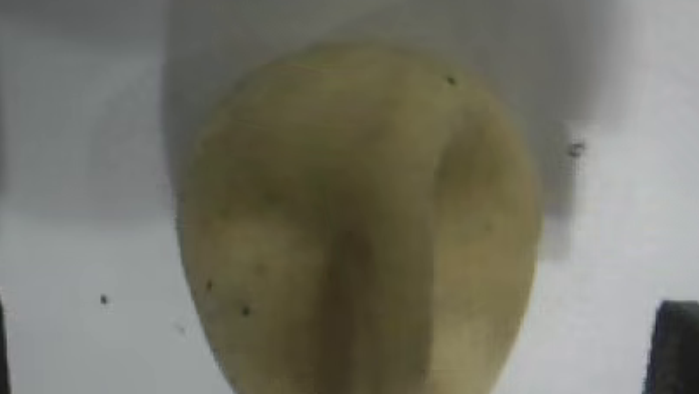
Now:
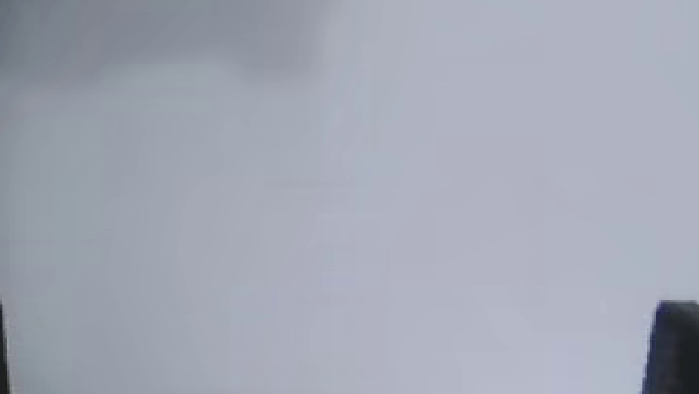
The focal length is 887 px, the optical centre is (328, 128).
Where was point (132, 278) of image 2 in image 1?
out of view
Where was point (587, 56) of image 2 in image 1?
out of view
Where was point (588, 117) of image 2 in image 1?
out of view
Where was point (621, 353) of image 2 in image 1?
out of view
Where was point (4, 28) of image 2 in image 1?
out of view
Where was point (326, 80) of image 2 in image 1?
out of view
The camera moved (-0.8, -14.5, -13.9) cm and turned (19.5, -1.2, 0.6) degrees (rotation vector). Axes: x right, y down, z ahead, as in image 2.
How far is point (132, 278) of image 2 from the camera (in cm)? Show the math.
Match in image 1: out of view, so can't triangulate
Depth ≈ 29.6 cm
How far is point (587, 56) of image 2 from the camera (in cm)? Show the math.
Match in image 1: out of view, so can't triangulate
Depth ≈ 30.2 cm
